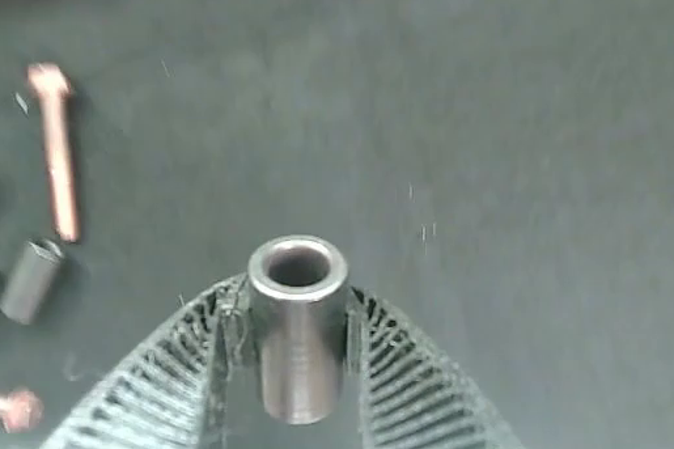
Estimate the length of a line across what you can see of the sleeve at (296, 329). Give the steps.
Real size ≈ 1.9 cm
Edges: (255, 332), (346, 327)
Size in the image = √((346 - 255)² + (332 - 327)²) = 91 px
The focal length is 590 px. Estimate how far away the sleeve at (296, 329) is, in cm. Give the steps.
Depth = focal length · real size / size in the image = 590 · 1.9 / 91 = 12.3 cm
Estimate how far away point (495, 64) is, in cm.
27.0
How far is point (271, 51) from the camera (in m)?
0.277
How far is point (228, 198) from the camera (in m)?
0.281
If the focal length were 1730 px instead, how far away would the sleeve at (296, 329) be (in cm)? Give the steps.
Depth = focal length · real size / size in the image = 1730 · 1.9 / 91 = 36.1 cm
